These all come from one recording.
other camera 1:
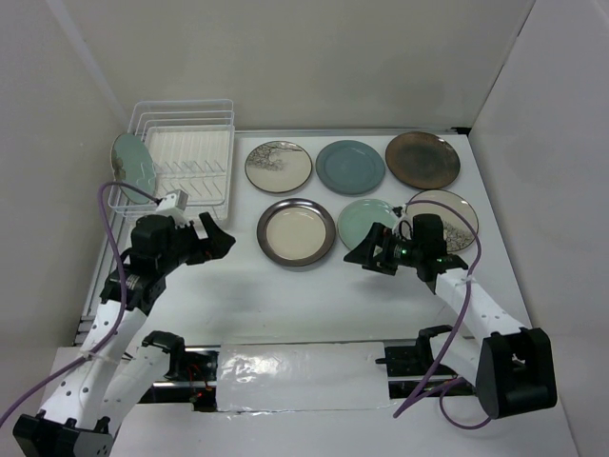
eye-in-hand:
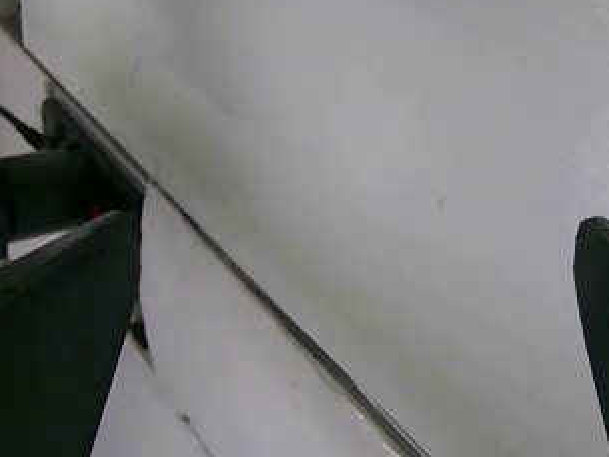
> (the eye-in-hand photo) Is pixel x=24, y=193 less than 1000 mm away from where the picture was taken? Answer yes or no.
Yes
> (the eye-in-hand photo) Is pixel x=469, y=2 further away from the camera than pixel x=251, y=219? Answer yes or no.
No
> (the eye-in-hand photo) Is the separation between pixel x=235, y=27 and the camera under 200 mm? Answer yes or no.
No
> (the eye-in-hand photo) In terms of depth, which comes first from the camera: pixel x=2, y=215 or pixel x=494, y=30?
Pixel x=494, y=30
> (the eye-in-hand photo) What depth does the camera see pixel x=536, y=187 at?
Roughly 244 mm
